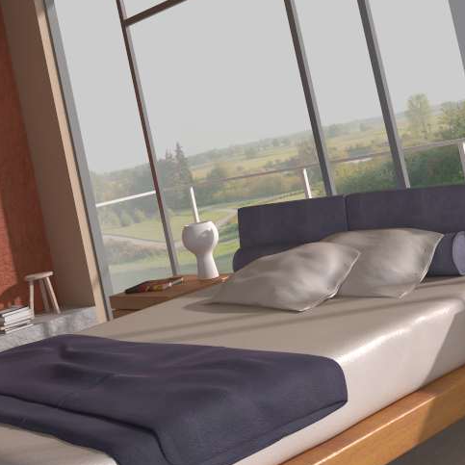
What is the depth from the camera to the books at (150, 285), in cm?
530.2
